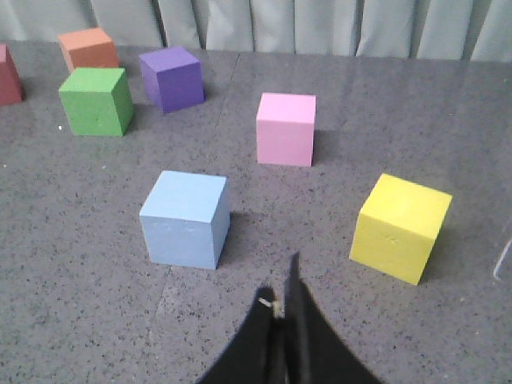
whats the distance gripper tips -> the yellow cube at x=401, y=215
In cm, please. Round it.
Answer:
25cm
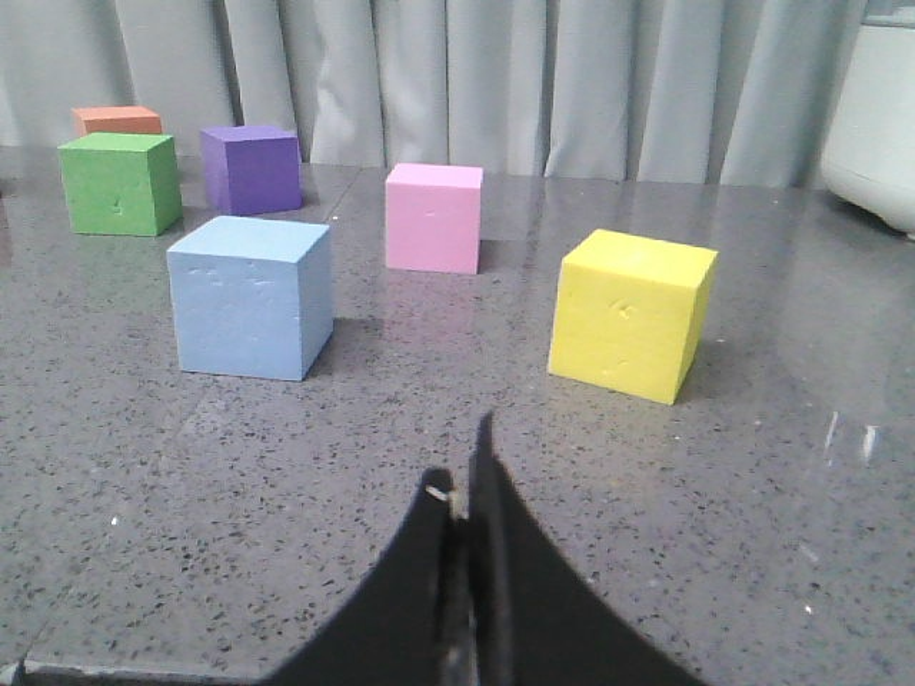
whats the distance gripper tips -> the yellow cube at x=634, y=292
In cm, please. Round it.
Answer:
22cm
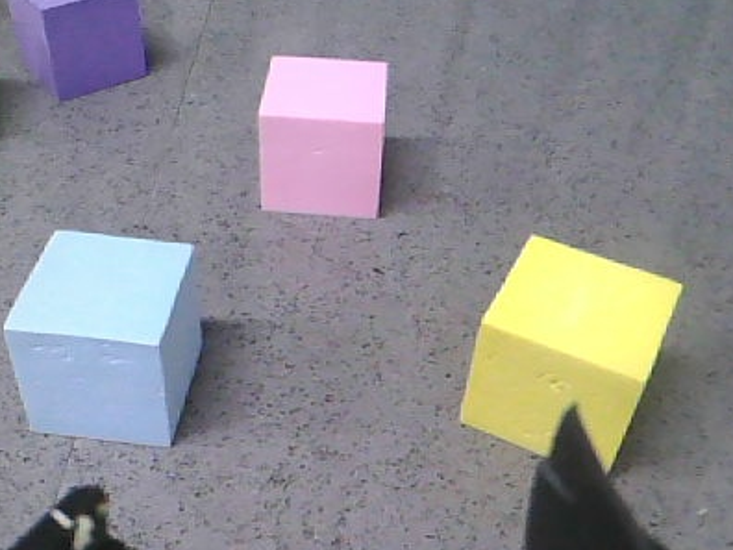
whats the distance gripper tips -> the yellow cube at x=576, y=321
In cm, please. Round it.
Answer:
25cm
